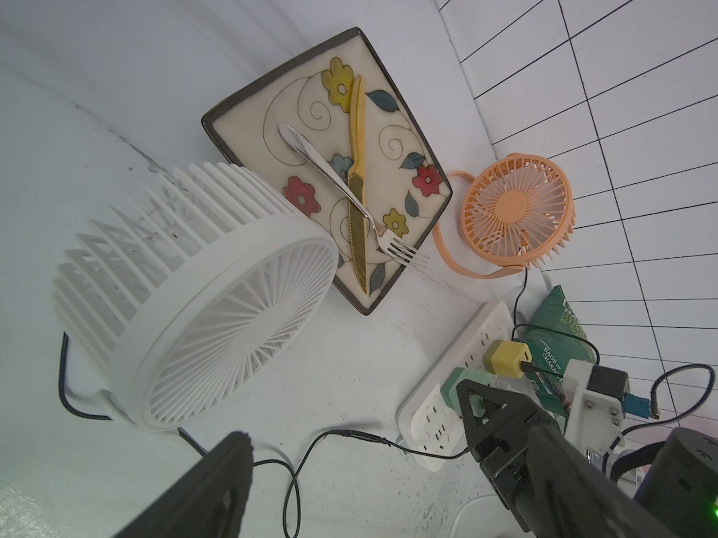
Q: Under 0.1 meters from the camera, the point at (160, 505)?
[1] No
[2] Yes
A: 2
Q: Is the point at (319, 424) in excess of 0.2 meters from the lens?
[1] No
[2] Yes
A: 2
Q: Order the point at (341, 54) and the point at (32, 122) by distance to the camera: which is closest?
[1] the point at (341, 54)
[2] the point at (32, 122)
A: 2
